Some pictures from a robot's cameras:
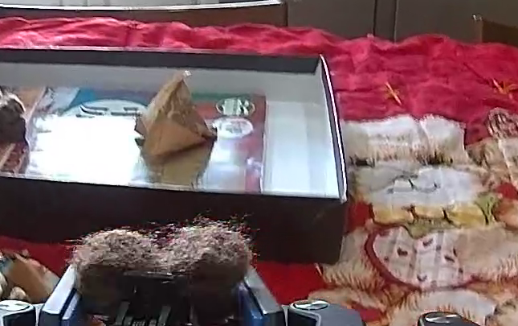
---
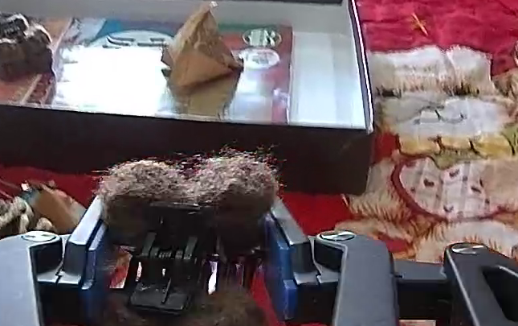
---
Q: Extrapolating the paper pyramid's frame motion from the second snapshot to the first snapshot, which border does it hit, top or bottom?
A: bottom
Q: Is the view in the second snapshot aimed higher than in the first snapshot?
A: no
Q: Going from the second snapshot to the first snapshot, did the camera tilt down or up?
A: up
